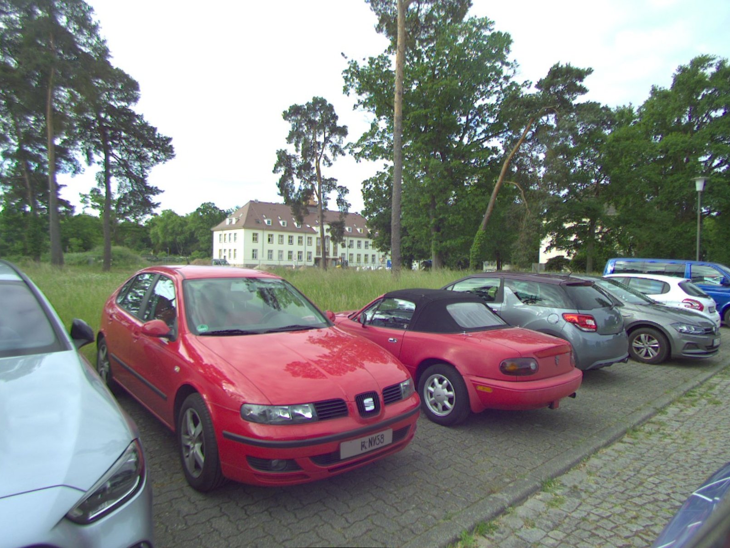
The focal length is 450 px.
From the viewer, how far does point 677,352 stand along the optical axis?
782 centimetres

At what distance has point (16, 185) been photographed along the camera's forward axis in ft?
144

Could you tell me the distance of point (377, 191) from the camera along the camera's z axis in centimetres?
7203

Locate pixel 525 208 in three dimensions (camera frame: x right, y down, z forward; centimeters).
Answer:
(1502, -589, 4316)

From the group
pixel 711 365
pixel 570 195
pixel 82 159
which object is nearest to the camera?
pixel 711 365

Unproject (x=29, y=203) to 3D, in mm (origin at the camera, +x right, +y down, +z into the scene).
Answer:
(-31067, -6277, 40356)

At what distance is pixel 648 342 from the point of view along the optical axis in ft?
26.6

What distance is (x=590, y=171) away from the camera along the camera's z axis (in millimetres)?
52285

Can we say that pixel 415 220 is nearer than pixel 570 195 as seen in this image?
Yes

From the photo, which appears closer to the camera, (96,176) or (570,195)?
(96,176)

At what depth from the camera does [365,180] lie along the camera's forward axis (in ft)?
246

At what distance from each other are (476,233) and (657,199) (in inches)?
1072

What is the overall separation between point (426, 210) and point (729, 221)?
33.8m

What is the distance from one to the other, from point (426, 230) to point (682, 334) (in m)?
39.6

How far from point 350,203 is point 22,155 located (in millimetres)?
34032

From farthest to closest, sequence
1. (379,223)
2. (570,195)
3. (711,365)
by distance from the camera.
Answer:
(379,223) → (570,195) → (711,365)

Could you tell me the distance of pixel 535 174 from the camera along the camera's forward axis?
44501mm

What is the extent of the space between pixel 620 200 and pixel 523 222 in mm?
21089

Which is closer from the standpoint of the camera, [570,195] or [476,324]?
[476,324]

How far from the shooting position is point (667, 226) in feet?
187

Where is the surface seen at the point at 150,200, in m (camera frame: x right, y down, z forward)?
(-20.67, -6.79, 42.62)

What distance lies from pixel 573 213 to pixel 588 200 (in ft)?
17.6

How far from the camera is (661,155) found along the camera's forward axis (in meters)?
61.8
